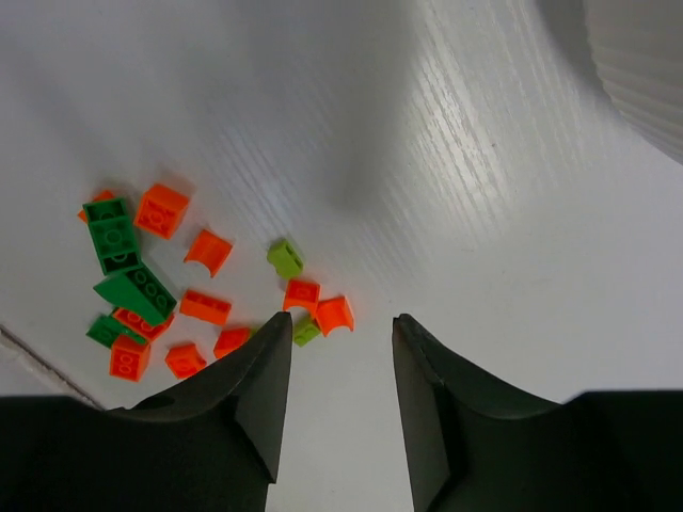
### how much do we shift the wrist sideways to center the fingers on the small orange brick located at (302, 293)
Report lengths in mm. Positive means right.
-19

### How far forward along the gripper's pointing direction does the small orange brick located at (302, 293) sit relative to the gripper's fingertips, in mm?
39

